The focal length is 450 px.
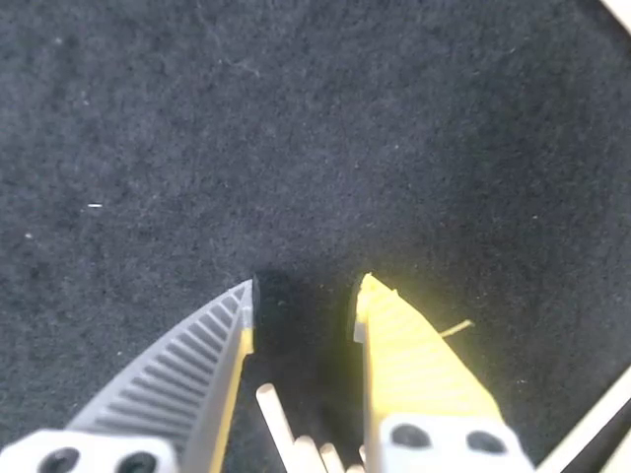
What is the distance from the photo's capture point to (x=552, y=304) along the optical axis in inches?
5.32

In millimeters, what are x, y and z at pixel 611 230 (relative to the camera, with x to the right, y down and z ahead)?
(89, 0, 130)

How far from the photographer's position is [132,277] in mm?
120

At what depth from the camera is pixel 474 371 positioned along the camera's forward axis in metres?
0.139

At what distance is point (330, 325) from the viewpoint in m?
0.129

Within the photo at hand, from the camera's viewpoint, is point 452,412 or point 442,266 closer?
point 452,412

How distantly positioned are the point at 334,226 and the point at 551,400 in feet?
0.306

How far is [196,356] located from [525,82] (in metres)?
0.105

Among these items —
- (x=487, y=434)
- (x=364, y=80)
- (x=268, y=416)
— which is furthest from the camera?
(x=268, y=416)

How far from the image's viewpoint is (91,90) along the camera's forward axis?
0.107m

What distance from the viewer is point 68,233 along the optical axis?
0.379 ft

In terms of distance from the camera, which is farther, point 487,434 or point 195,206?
point 195,206

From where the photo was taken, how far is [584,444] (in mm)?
151

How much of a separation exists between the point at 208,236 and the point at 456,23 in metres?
0.083

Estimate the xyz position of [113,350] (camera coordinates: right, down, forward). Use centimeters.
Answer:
(-5.3, 3.3, 12.5)

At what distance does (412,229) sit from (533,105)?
0.045 m

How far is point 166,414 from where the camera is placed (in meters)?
0.077

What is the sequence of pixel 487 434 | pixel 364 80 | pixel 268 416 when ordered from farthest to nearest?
pixel 268 416, pixel 364 80, pixel 487 434

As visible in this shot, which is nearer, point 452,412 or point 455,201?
point 452,412

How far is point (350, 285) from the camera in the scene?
0.127m

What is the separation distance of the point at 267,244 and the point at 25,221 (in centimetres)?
6.1

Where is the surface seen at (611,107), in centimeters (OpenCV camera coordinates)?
(8.3, -3.3, 12.1)

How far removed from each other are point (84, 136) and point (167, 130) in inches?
0.78
